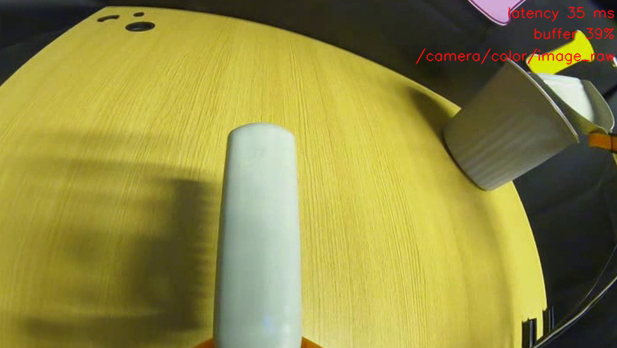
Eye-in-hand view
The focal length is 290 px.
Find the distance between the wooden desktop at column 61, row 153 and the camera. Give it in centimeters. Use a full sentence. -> The estimated depth of the wooden desktop at column 61, row 153 from the camera is 20.6 centimetres.
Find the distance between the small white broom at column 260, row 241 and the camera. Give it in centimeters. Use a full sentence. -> The estimated depth of the small white broom at column 260, row 241 from the camera is 11.7 centimetres.
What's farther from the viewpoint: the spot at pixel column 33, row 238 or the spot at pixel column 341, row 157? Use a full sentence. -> Comparing how far the spot at pixel column 33, row 238 and the spot at pixel column 341, row 157 are from the camera, the farther is the spot at pixel column 341, row 157.
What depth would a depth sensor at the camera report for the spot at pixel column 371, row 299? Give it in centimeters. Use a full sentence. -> The camera is separated from the spot at pixel column 371, row 299 by 26.9 centimetres.
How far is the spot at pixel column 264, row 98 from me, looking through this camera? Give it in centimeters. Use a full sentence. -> From the lens, the spot at pixel column 264, row 98 is about 38.0 centimetres away.
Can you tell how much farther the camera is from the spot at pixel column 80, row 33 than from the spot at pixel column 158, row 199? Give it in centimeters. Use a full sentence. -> The front-to-back separation from the spot at pixel column 158, row 199 back to the spot at pixel column 80, row 33 is 9.2 centimetres.
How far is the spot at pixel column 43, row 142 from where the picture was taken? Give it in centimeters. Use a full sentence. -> The spot at pixel column 43, row 142 lies at roughly 20.0 centimetres from the camera.
